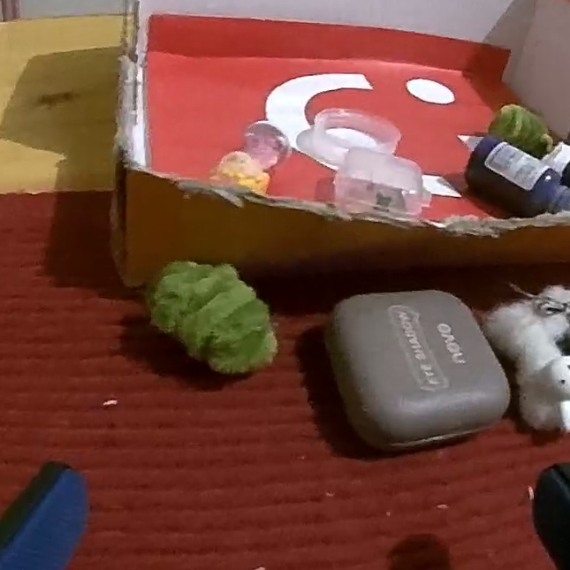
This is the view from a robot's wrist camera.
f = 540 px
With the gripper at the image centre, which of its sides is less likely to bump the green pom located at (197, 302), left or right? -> right
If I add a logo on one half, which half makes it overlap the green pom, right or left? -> left
